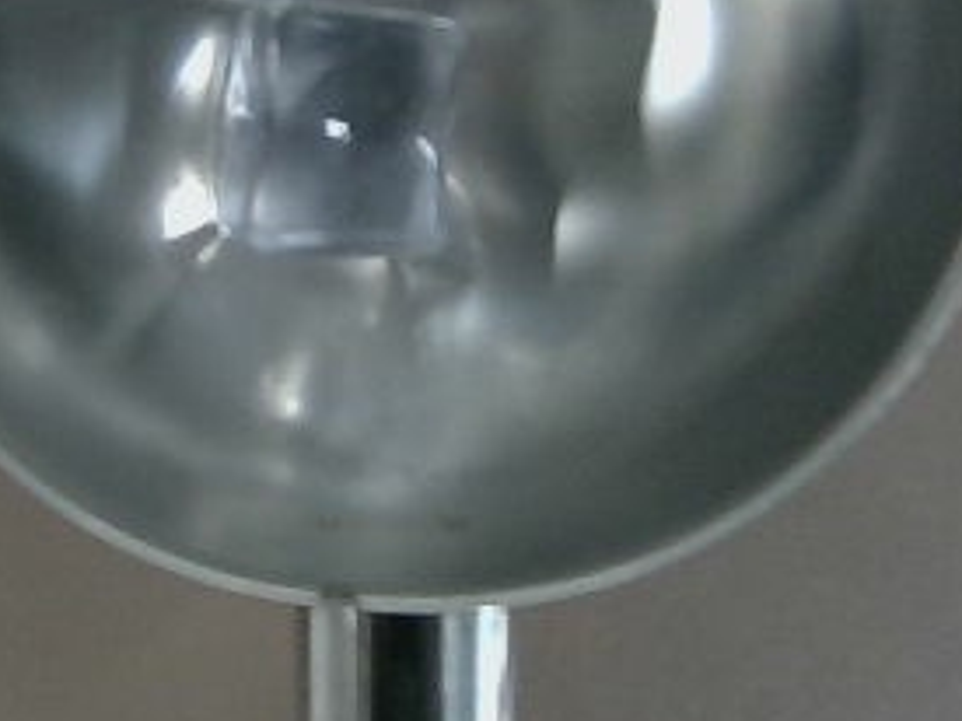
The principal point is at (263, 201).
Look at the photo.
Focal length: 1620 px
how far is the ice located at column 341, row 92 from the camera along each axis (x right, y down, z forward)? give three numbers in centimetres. [0.7, -0.9, 13.8]
